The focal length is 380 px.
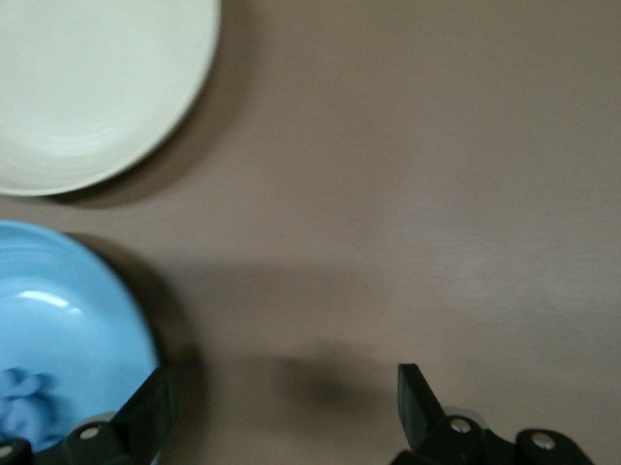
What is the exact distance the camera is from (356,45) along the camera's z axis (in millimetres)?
224

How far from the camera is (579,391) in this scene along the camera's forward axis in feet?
0.621

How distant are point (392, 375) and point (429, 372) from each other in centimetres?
1.9

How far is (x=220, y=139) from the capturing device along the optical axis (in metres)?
0.226

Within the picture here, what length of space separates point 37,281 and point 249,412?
5.76 inches

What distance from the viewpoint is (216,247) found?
218 millimetres

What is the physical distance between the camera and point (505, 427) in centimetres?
19.1

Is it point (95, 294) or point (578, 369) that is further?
point (95, 294)

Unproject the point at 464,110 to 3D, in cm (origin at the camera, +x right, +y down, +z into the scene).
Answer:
(8.6, -7.0, 21.3)

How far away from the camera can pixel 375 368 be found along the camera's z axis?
0.659 ft

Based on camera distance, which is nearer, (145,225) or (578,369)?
(578,369)

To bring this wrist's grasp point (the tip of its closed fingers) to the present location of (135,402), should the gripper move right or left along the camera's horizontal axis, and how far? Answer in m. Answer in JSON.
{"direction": "left", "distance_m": 0.046}

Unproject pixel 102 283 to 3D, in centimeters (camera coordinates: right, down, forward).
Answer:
(-11.6, 2.7, 20.5)

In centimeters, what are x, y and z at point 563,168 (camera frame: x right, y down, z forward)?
(13.7, -3.6, 20.3)

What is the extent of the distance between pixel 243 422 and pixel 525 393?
0.150 meters

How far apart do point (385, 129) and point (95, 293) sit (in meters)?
0.190

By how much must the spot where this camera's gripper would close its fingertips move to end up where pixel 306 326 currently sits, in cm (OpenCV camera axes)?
(0.7, -0.8, 4.3)

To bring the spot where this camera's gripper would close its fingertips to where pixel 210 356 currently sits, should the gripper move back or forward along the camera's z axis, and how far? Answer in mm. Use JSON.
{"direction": "forward", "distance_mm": 47}

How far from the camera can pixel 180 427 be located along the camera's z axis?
0.207 m

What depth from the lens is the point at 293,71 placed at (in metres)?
0.226

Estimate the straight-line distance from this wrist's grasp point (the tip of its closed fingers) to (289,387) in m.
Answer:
0.047

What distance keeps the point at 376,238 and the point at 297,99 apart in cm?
9.6

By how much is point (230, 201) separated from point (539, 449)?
18.1cm

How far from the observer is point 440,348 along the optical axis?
0.652 feet
